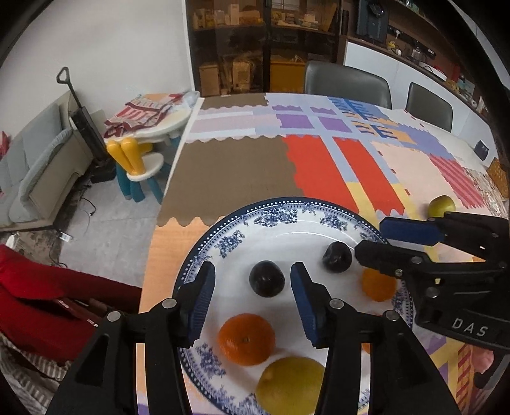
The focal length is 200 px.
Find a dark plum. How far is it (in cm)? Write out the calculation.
Location: (266, 277)
Edge pixels: (252, 288), (280, 270)
Size in pixels = √((280 − 252)² + (288 − 270)²) = 33 px
Actual size ≈ 2.6 cm
Depth = focal length × actual size / size in pixels = 200 × 2.6 / 33 = 15.8 cm
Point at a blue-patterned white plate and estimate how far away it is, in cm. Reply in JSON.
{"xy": [287, 231], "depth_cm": 19.1}
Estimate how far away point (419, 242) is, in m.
0.112
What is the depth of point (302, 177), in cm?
25.0
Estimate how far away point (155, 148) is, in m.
1.127
